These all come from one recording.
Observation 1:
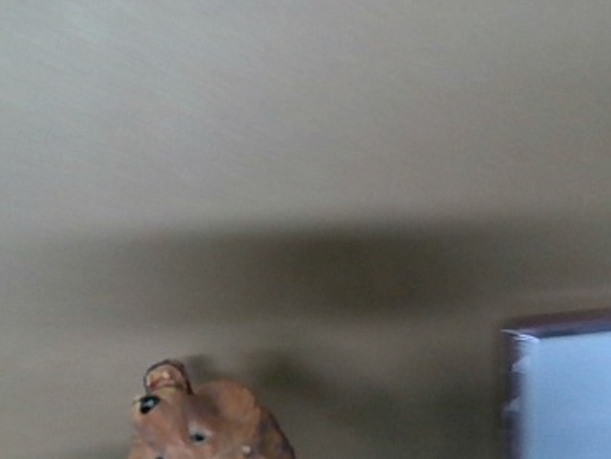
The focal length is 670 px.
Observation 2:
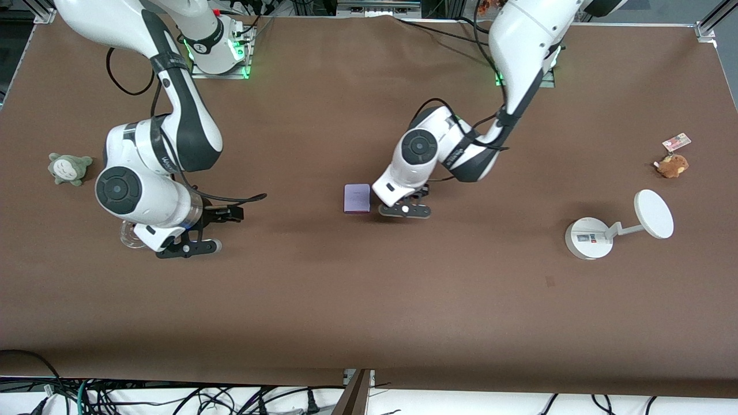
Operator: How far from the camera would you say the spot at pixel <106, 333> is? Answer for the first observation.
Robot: I'd say 0.199 m.
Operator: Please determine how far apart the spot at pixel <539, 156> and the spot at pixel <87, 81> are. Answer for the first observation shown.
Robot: I get 0.134 m.
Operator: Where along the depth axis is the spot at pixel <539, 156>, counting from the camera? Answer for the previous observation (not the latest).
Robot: It's about 0.206 m away.
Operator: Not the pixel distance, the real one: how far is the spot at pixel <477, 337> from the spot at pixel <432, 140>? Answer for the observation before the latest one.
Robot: ~0.063 m
